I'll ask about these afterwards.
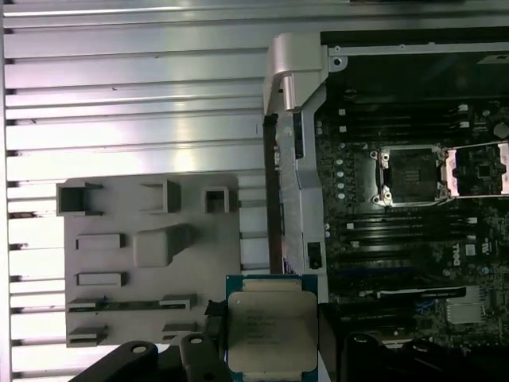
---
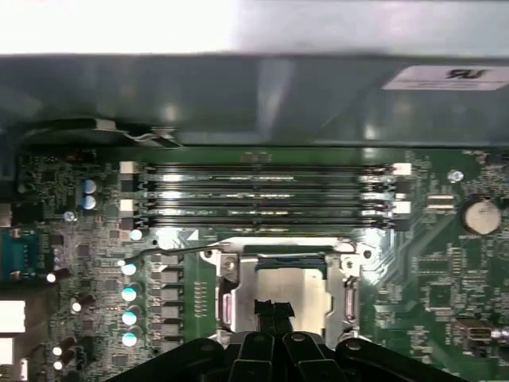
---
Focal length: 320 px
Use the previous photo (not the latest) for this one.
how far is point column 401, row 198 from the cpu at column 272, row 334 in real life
0.302 metres

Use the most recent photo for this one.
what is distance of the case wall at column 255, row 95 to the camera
0.099 metres

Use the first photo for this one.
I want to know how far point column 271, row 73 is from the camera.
0.255 metres

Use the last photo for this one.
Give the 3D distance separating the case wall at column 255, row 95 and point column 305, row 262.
0.115 metres

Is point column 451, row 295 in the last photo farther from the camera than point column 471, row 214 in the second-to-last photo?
no

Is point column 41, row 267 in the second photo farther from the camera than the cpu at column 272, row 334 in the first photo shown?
yes

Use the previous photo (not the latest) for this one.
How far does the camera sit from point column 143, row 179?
0.393 metres

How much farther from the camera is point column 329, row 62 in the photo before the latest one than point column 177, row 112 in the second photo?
0.116 metres

